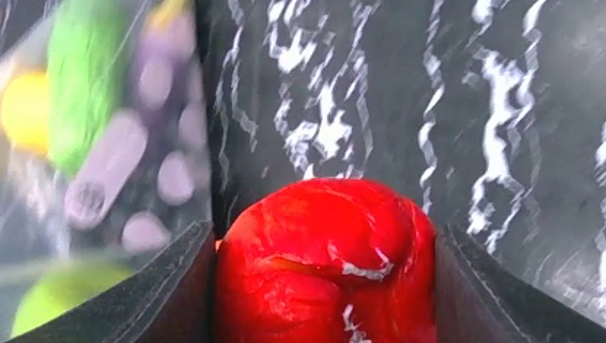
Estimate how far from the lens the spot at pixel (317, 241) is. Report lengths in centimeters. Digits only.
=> 12.9
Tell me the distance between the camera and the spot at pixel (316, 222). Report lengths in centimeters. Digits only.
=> 13.2
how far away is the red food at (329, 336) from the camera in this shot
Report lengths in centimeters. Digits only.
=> 12.5
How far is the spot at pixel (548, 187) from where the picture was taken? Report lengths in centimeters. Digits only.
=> 30.3
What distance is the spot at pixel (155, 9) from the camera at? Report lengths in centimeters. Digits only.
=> 39.4
